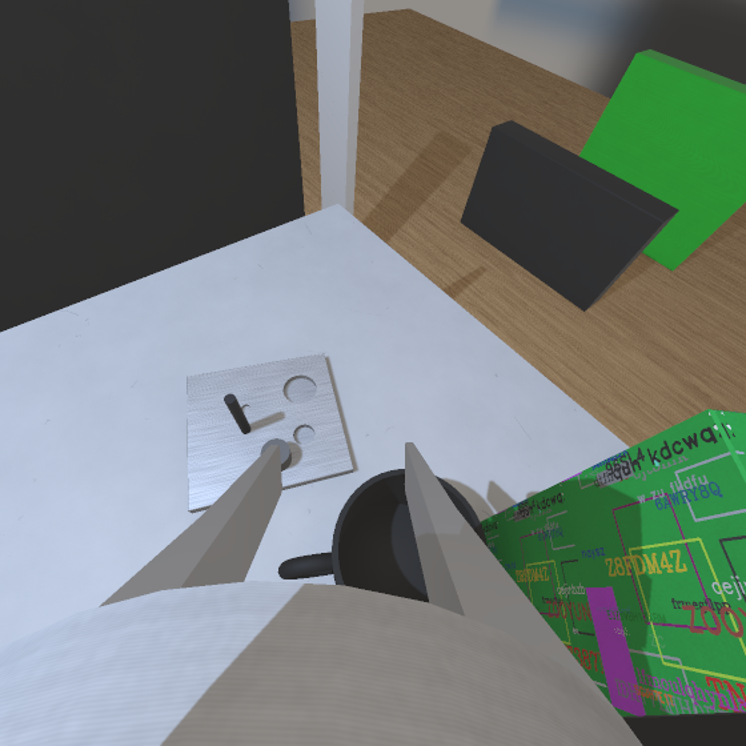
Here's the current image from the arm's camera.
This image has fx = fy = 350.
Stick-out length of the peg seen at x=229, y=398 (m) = 0.06
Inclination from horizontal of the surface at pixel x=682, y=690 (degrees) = 90
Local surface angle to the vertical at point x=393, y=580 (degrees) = 90
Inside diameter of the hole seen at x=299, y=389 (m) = 0.03
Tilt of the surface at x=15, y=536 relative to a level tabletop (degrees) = 0
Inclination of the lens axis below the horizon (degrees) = 57
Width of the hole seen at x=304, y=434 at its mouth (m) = 0.02
